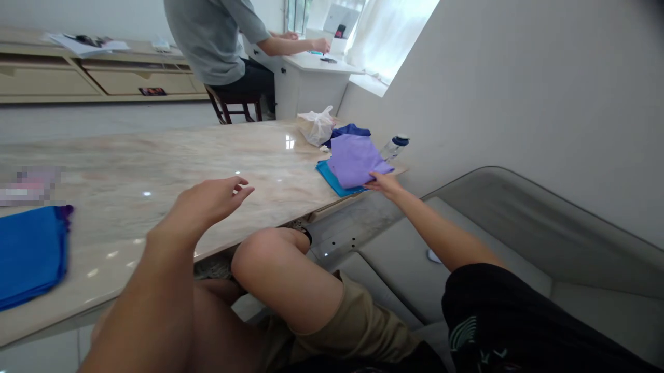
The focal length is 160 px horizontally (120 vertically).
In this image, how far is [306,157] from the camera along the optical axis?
0.744m

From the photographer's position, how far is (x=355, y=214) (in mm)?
1139

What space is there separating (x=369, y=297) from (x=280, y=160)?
2.197 feet

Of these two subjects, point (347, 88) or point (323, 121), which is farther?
point (347, 88)

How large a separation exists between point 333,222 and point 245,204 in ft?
2.208

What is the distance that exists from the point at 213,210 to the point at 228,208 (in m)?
0.024

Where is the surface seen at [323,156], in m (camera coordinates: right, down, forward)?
(-0.027, -0.191, 0.765)

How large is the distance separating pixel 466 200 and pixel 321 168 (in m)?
0.750

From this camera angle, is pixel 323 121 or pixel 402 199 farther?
pixel 323 121

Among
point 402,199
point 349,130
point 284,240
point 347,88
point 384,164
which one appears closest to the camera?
point 284,240

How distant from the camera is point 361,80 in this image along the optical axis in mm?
1124

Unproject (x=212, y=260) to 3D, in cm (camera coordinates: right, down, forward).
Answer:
(-43.2, 36.2, 59.8)

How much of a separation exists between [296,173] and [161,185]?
42.1 centimetres

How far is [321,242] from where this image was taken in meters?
0.926

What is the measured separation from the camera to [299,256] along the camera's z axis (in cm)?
33.1

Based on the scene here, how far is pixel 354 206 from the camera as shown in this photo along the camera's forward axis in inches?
47.21

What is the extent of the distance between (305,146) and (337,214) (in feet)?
2.116

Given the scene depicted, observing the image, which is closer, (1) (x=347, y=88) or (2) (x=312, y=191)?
(2) (x=312, y=191)

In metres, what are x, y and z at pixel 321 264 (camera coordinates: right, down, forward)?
(-0.038, 0.510, 0.803)

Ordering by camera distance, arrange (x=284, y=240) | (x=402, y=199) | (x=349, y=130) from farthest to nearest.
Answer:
(x=349, y=130)
(x=402, y=199)
(x=284, y=240)

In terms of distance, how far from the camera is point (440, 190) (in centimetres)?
85.8

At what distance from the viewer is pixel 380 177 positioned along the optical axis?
1.611 ft

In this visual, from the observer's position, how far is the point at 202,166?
1.949 feet
